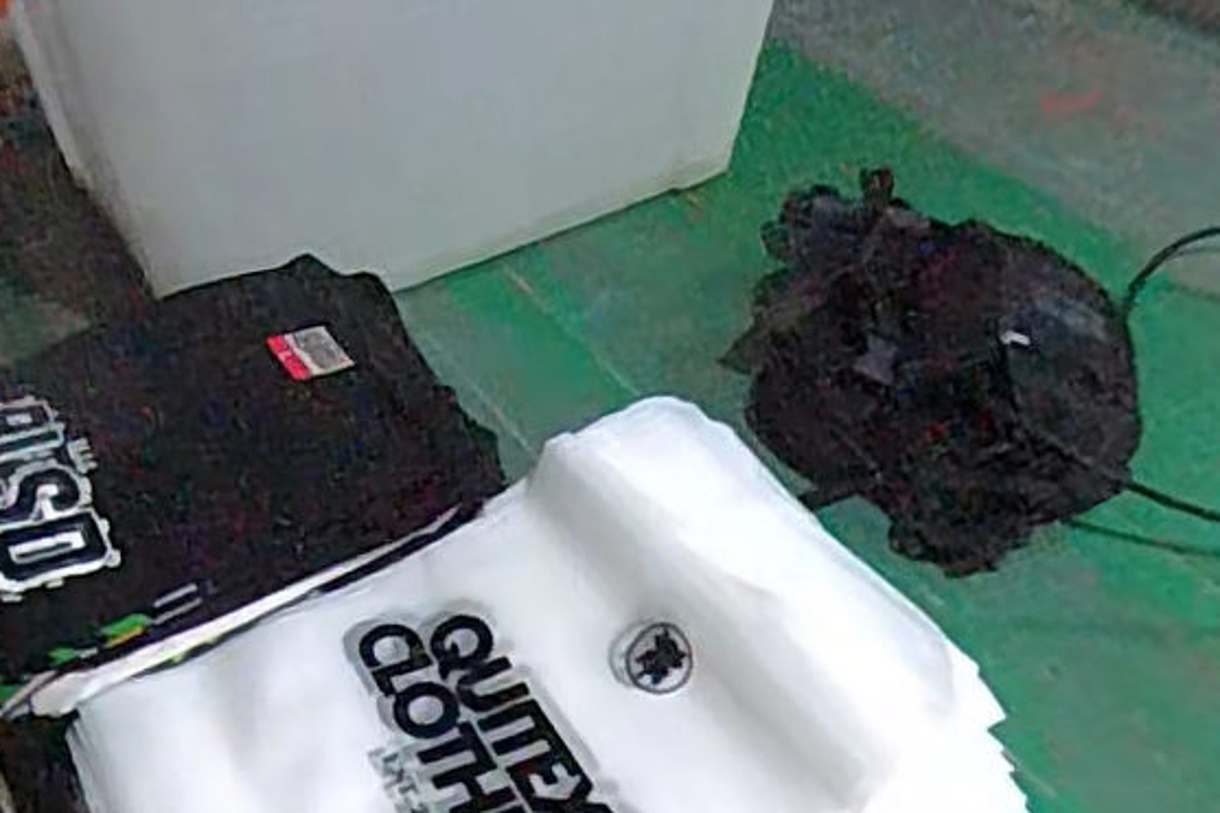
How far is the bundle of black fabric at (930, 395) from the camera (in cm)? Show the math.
Edges: (752, 296), (1129, 477)
True size ≈ 28.4 cm
Apparent size = √((1129 − 752)² + (477 − 296)²) = 418 px
Focal length ≈ 1230 px
Distance = focal length × true size / apparent size = 1230 × 28.4 / 418 = 83.6 cm
